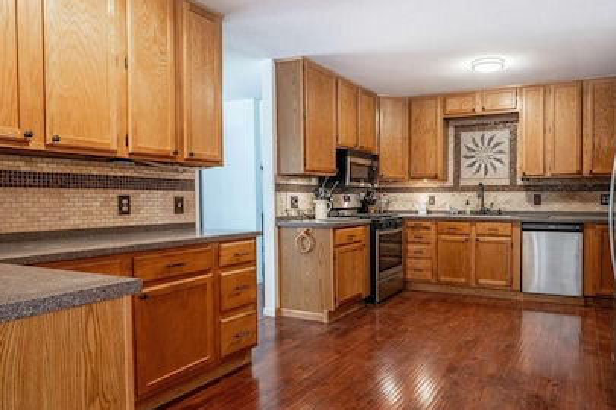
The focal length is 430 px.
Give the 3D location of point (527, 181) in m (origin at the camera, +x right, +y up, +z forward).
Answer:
(2.66, 0.29, 4.91)

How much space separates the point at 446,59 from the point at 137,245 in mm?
3089

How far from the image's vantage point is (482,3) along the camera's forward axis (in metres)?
2.75

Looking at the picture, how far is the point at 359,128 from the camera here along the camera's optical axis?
4944 mm

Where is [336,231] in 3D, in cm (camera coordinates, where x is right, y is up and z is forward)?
(28, -24, 391)

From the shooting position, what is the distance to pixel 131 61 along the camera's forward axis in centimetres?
263

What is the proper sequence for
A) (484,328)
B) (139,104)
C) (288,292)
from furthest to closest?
1. (288,292)
2. (484,328)
3. (139,104)

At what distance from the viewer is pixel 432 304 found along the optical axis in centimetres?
436

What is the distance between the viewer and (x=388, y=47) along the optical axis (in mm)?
3689

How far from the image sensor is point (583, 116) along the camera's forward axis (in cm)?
429

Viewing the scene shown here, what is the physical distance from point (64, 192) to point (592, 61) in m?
4.30

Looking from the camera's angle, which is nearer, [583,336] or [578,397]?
[578,397]

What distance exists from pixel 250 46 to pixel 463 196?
3126 mm

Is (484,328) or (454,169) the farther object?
(454,169)

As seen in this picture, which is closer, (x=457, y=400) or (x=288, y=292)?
(x=457, y=400)

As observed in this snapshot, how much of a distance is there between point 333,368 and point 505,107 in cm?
360

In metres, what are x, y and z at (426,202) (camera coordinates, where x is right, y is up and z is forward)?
(1.59, 0.03, 5.58)

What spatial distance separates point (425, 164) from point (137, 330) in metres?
3.97

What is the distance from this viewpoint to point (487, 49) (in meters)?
3.58

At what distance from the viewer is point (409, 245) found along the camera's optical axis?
5009 mm

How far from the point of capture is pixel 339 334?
350cm

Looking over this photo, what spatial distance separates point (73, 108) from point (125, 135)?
289 millimetres

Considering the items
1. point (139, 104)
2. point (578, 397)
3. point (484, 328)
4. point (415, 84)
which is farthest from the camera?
point (415, 84)
